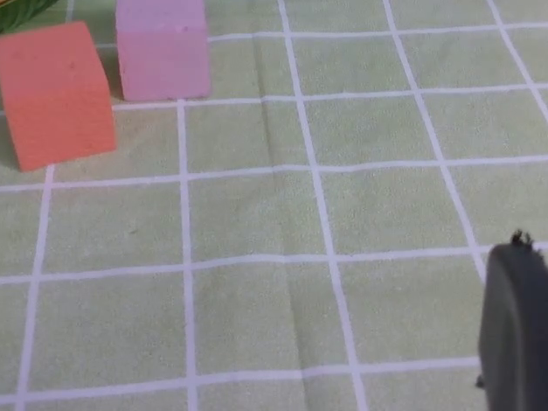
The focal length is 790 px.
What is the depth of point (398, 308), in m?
0.24
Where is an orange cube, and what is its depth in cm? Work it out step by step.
Pixel: (52, 81)
Edges: (39, 29), (71, 159)
Size in the image = √((71 - 39)² + (159 - 29)²) = 134 px
Real size ≈ 4.9 cm
Distance from the camera = focal length · real size / size in the image = 790 · 4.9 / 134 = 28.9 cm
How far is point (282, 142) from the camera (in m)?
0.30
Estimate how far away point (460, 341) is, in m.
0.24
